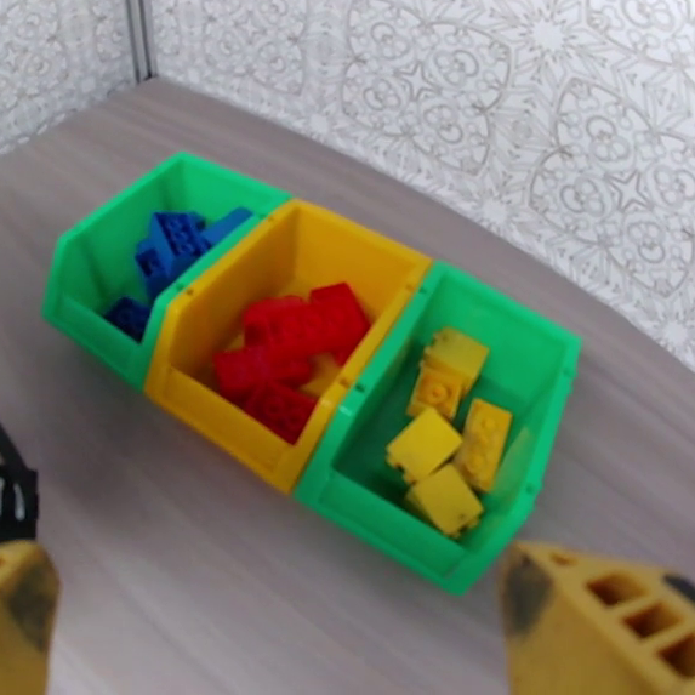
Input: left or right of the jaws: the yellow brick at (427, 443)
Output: Right
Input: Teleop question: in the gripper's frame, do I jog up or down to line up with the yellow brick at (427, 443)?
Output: Down
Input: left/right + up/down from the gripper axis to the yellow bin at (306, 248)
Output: 1.5 cm right, 4.1 cm down
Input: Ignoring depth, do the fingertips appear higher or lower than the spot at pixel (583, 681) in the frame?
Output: Higher
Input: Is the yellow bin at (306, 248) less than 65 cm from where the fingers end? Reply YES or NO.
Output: YES
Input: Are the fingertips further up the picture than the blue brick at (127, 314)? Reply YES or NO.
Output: NO
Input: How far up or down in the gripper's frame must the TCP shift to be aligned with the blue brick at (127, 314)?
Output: 7.9 cm down
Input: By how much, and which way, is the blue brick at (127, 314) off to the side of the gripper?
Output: 12.4 cm left
